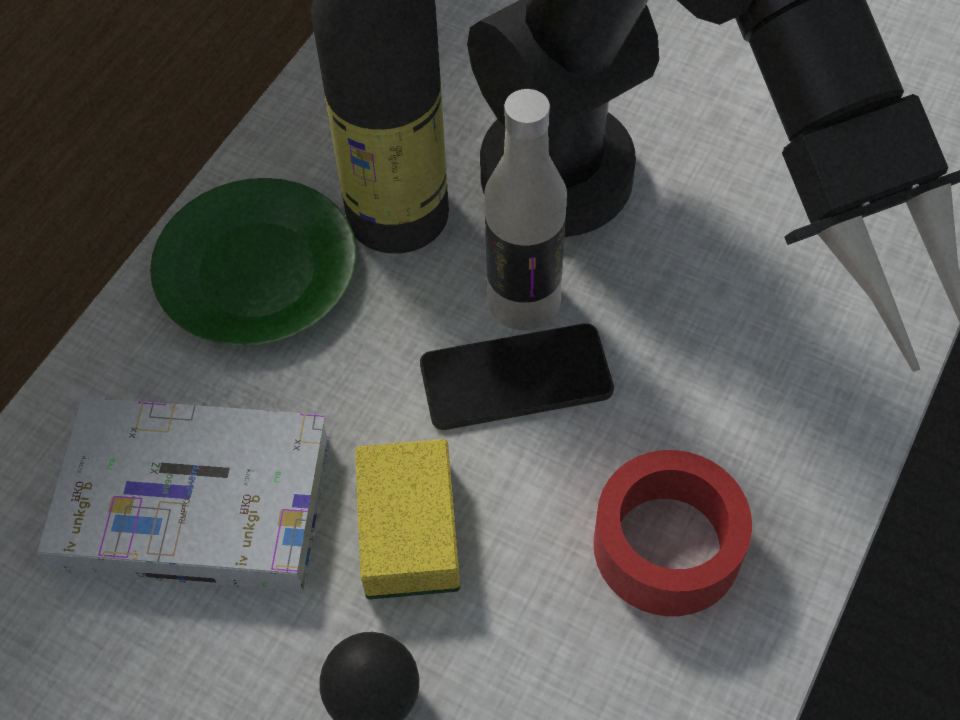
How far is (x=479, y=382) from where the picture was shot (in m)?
1.025

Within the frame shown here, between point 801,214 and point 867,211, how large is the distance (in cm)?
32.4

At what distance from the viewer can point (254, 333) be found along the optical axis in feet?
3.430

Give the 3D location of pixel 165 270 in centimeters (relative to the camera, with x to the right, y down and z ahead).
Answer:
(-25.8, -7.3, 107.8)

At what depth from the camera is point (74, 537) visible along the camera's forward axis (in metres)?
0.934

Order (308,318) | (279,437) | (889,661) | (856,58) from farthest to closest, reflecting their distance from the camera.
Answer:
(889,661)
(308,318)
(279,437)
(856,58)

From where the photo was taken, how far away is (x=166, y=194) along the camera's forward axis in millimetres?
1554

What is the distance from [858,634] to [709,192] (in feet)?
3.070

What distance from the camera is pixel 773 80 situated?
80.4 centimetres

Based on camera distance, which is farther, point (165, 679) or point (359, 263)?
point (359, 263)

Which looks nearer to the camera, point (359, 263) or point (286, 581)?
point (286, 581)

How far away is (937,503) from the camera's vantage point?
75.98 inches

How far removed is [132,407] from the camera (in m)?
0.989

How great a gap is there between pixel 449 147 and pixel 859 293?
1.223ft

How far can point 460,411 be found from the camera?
101.2 cm

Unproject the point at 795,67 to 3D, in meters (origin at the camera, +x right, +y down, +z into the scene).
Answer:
(0.189, -0.175, 0.787)

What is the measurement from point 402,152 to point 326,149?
0.613 ft
